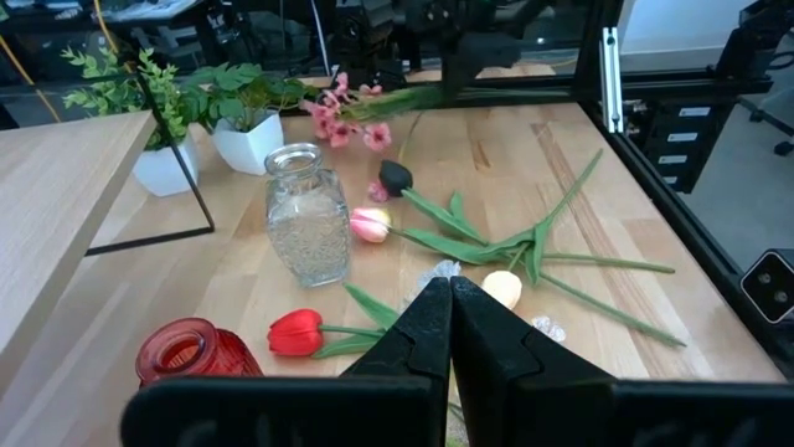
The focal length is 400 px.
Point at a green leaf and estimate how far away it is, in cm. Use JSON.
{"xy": [385, 312], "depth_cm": 32.8}
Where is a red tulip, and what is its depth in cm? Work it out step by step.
Location: (293, 335)
Endpoints: (268, 332), (321, 332)
Span in the image = 321 - 268 = 53 px
Actual span ≈ 4.3 cm
Depth = focal length × actual span / span in the image = 400 × 4.3 / 53 = 32.5 cm
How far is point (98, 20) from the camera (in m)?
1.662
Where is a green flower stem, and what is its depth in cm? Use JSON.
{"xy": [640, 327], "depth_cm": 32.8}
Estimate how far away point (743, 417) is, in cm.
3.4
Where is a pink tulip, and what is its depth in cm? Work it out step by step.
Location: (370, 221)
Endpoints: (370, 207), (370, 241)
Span in the image = 241 - 207 = 34 px
Actual span ≈ 3.5 cm
Depth = focal length × actual span / span in the image = 400 × 3.5 / 34 = 41.2 cm
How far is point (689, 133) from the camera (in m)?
0.668
